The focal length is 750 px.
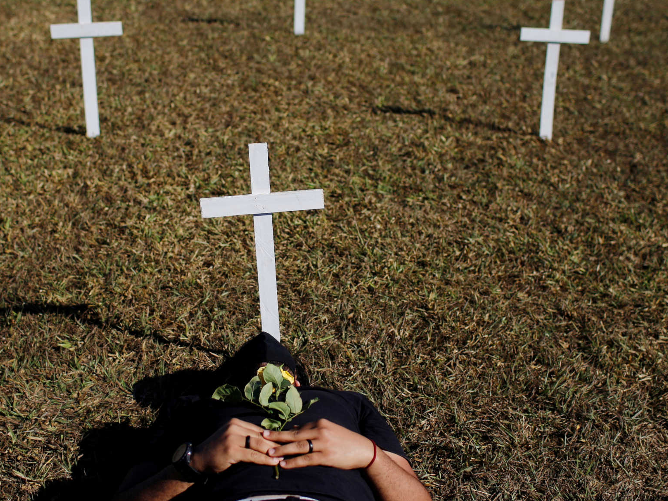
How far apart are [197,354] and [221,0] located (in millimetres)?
8561

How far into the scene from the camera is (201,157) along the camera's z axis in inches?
228

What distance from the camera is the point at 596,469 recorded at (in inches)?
124

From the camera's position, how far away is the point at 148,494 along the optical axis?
2372mm

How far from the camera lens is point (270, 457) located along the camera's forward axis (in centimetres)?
224

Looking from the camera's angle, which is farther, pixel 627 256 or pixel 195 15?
pixel 195 15

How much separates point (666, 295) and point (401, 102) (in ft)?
11.2

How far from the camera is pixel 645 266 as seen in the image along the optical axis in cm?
472

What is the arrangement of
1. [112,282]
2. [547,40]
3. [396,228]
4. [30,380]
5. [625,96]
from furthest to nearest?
[625,96] → [547,40] → [396,228] → [112,282] → [30,380]

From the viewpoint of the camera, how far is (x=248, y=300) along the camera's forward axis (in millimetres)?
4148

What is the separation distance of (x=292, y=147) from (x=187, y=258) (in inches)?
74.3

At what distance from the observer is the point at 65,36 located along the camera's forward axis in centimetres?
555

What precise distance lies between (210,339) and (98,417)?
2.42ft

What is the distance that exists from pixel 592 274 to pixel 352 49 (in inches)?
199

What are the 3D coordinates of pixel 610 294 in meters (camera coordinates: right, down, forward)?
(1.57, 0.25, 4.41)

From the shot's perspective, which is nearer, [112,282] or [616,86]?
[112,282]

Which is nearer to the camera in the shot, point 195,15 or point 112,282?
point 112,282

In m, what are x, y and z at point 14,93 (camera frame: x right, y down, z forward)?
(-3.07, -1.50, 6.96)

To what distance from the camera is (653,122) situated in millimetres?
7165

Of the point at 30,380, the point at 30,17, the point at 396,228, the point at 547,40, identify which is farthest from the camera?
the point at 30,17

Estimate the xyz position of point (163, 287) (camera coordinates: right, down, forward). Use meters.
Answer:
(-0.97, 0.21, 4.21)

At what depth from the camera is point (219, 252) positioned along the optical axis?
4.58 metres

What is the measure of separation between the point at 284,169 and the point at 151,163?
102 centimetres
